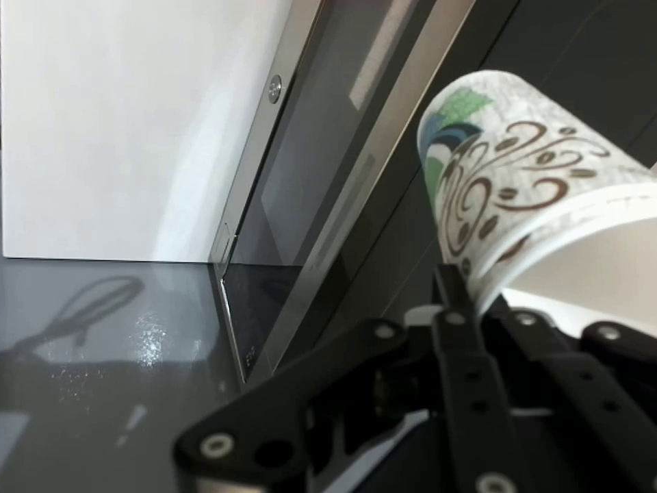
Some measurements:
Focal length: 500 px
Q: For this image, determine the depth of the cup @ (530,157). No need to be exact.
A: 6 in
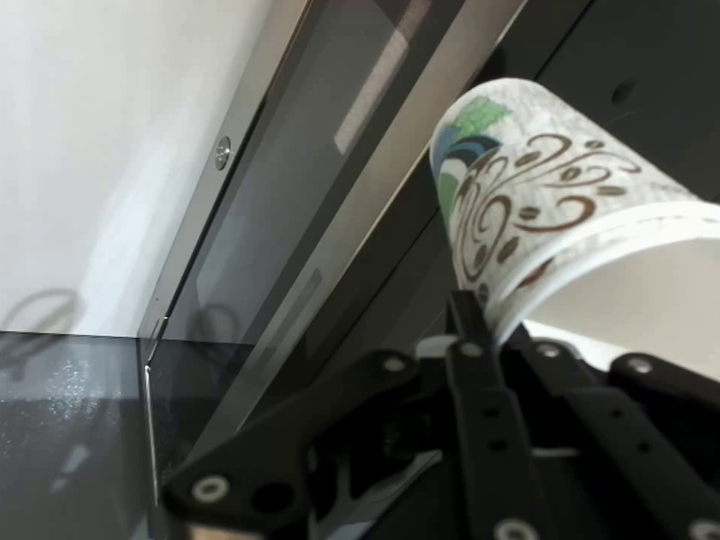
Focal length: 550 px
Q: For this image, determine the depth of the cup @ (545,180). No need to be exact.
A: 6 in
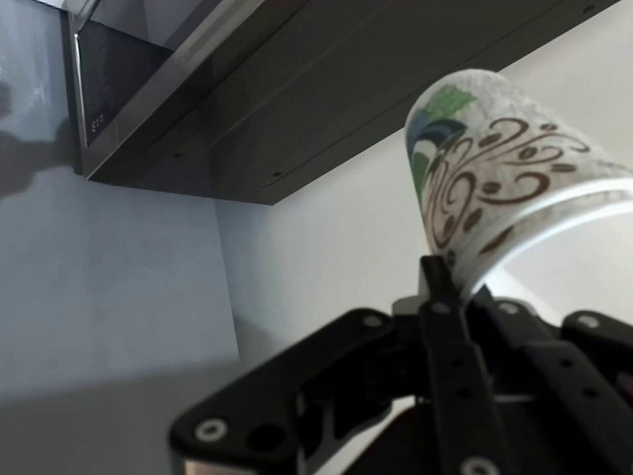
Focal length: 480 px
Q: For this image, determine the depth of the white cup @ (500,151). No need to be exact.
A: 6 in
